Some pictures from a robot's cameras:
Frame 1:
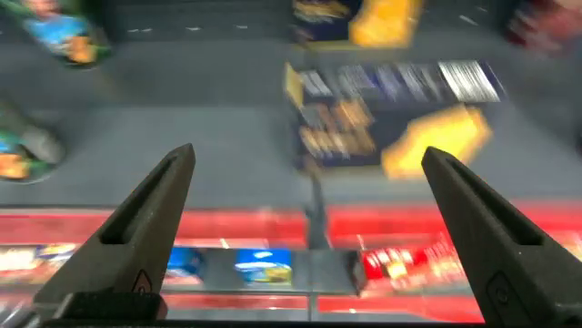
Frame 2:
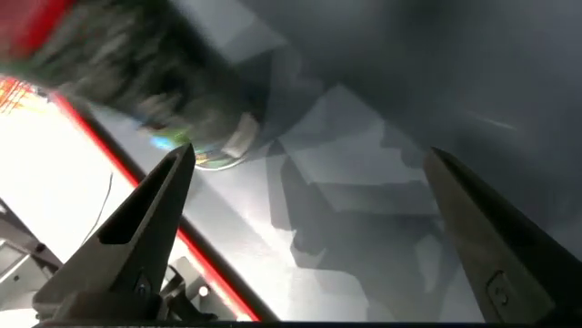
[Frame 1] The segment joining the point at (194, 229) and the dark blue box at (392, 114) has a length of 21 cm.
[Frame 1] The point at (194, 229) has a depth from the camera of 29 cm.
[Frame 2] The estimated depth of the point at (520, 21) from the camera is 19 cm.
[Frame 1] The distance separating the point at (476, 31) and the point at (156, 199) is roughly 49 cm.
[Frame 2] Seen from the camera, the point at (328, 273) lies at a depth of 19 cm.
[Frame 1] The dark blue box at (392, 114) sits 22 cm from the camera.
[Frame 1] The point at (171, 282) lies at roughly 58 cm from the camera.
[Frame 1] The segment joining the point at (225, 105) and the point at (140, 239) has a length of 30 cm.
